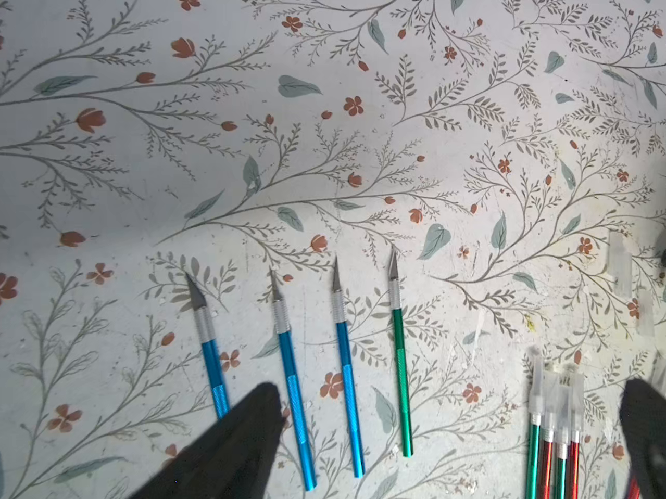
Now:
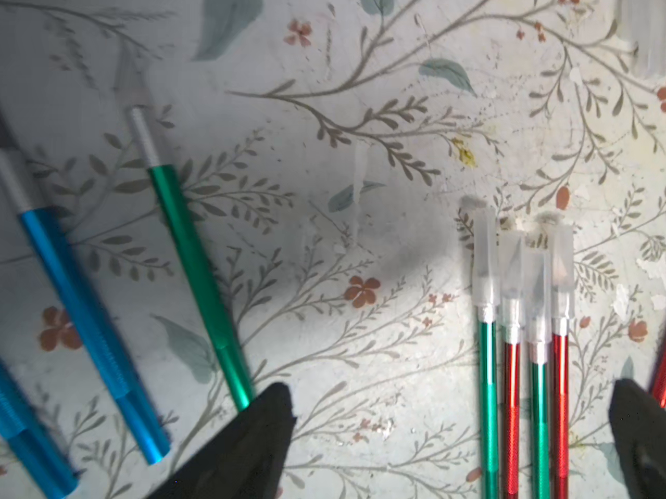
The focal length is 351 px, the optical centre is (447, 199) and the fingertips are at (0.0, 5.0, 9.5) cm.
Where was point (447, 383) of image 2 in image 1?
[508, 463]
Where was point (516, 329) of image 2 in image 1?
[552, 432]
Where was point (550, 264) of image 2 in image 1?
[571, 395]
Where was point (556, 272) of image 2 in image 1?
[574, 401]
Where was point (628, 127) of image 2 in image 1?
[612, 322]
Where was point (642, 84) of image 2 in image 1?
[619, 299]
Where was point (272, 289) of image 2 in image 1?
[429, 383]
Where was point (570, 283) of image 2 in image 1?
[581, 410]
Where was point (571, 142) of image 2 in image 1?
[583, 326]
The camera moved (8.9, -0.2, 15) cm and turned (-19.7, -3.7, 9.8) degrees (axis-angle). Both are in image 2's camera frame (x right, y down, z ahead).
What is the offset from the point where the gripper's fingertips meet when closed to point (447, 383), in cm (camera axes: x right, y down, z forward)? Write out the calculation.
In image 1: (508, 463)
Lens distortion: small
With the camera's turn undone = (508, 463) rotated by (19.7, 3.7, -9.8) degrees = (548, 298)
Shift in x = 548 - 447 = 101 px
Pixels from centre = 548 - 447 = 101 px
Depth = (focal length * move right - pixels from centre * move ahead) / shift = (351 * 8.9 - 101 * 15) / 101 = (3123.9 - 1515) / 101 = 1608.9 / 101 = 15.9 cm
Right of the camera: about 0.0 cm
Down from the camera: about 7.8 cm
Offset = (right, down, depth) - fingertips = (0.0, 7.8, 15.9) - (0.0, 5.0, 9.5) = (0.0, 2.8, 6.4) cm
Between the fingers? no
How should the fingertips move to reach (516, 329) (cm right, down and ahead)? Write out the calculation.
In image 1: (552, 432)
Lens distortion: small
With the camera's turn undone = (552, 432) rotated by (19.7, 3.7, -9.8) degrees = (585, 270)
Shift in x = 585 - 516 = 69 px
Pixels from centre = 585 - 447 = 138 px
Depth = (focal length * move right - pixels from centre * move ahead) / shift = (351 * 8.9 - 138 * 15) / 69 = (3123.9 - 2070) / 69 = 1053.9 / 69 = 15.3 cm
Right of the camera: about 3.0 cm
Down from the camera: about 5.3 cm
Offset = (right, down, depth) - fingertips = (3.0, 5.3, 15.3) - (0.0, 5.0, 9.5) = (3.0, 0.3, 5.8) cm
Between the fingers? no
